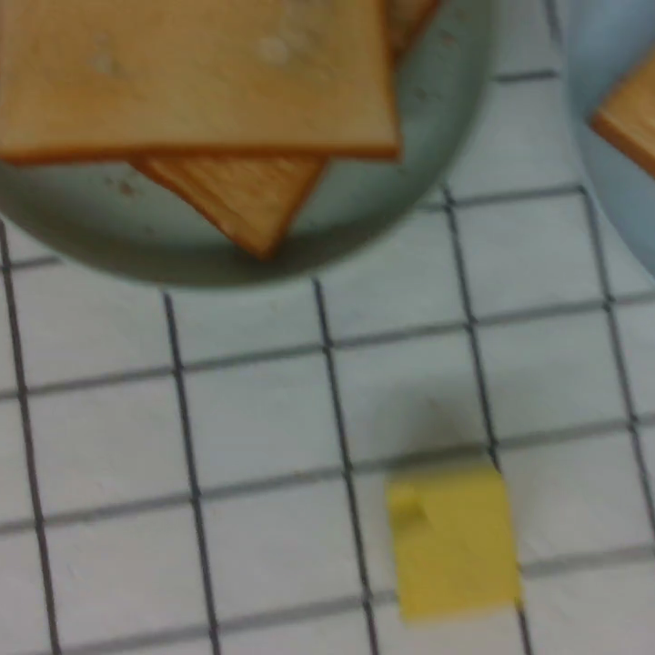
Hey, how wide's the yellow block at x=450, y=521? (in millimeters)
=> 33 millimeters, roughly.
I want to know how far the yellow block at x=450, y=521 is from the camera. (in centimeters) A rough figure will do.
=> Roughly 23 centimeters from the viewpoint.
